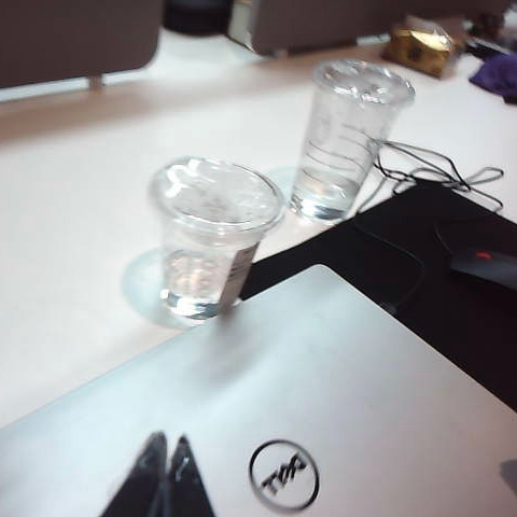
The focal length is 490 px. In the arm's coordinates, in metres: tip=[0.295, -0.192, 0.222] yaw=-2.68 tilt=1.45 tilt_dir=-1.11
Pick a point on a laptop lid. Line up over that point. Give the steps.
Laptop lid: pixel (381, 432)
Where the gripper would land: below the picture
Offset right in the picture ≈ 0.126 m
Offset up in the picture ≈ 0.132 m
Picture right, in the arm's axes = (cos(yaw), sin(yaw)) = (cos(-2.68), sin(-2.68)) = (-0.895, -0.445)
Picture up, in the arm's axes = (-sin(yaw), cos(yaw)) = (0.445, -0.895)
Move = offset right × picture right + offset up × picture up = 0.126 × (-0.895, -0.445) + 0.132 × (0.445, -0.895) = (-0.054, -0.174) m
Target = tip + move = (0.295, -0.192) + (-0.054, -0.174) = (0.241, -0.366) m
Distance to move = √((-0.054)² + (-0.174)²) = 0.182 m
Lined up already (within 0.02 m)? 0.182 ≥ 0.02, so no
